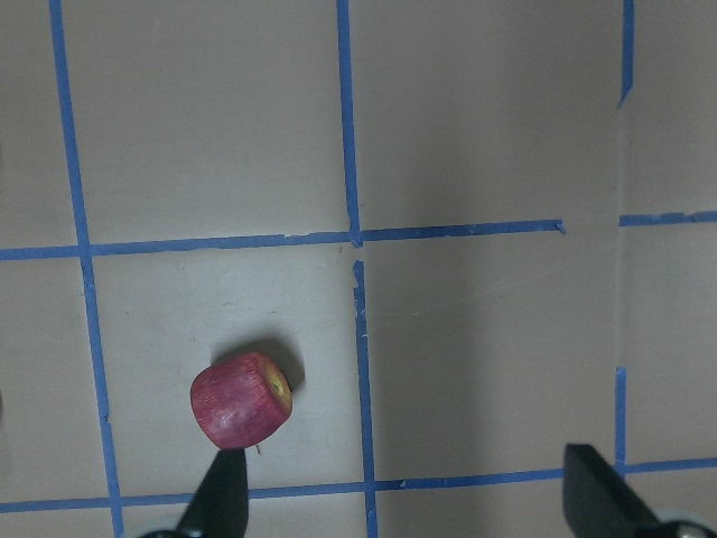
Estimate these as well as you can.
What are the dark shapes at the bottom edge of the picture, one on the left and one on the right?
The gripper's fingers

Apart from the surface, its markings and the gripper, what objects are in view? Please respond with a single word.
Apple

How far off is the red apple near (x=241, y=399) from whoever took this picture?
42.3 cm.

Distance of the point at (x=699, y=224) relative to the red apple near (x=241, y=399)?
42.3 cm.

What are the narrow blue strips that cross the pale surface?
They appear to be strips of blue tape laid out in a grid.

